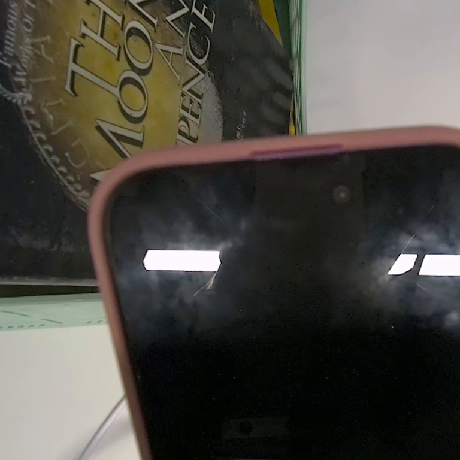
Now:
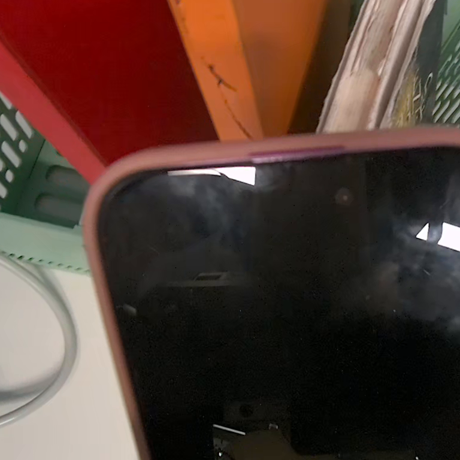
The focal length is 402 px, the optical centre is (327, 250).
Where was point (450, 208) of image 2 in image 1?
moved
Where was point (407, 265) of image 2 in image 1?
moved
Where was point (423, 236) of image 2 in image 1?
moved
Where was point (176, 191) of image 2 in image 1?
moved
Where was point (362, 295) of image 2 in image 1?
moved
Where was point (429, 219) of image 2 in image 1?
moved
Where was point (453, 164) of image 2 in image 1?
on the gripper
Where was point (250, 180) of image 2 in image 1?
moved
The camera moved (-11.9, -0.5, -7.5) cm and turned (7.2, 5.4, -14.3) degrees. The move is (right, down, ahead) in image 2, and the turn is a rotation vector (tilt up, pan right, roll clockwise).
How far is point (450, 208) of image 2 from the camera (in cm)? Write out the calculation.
In image 1: it moved, so can't triangulate
Depth by eye ≈ 6.6 cm
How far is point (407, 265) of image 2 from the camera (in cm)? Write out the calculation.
In image 1: it moved, so can't triangulate
Depth by eye ≈ 7.0 cm
